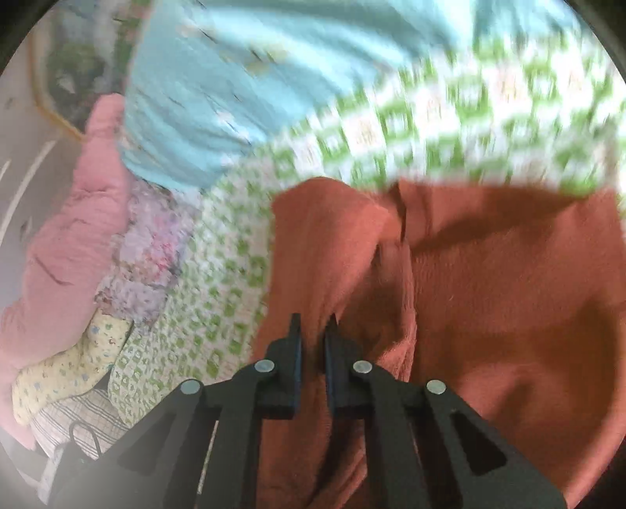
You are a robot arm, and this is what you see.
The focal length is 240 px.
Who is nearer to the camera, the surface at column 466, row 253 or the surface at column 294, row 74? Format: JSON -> {"result": "surface at column 466, row 253"}
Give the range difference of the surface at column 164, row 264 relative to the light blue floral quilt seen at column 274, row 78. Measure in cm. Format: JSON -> {"result_cm": 29.1}
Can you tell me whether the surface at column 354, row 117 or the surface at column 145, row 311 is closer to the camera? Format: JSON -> {"result": "surface at column 354, row 117"}
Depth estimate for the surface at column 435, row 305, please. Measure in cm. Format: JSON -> {"result_cm": 13.4}
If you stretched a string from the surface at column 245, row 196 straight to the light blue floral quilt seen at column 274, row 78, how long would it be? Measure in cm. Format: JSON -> {"result_cm": 19.0}
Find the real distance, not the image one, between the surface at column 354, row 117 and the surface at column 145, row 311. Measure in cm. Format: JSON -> {"result_cm": 65.7}
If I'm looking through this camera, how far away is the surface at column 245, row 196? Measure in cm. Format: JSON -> {"result_cm": 36.9}
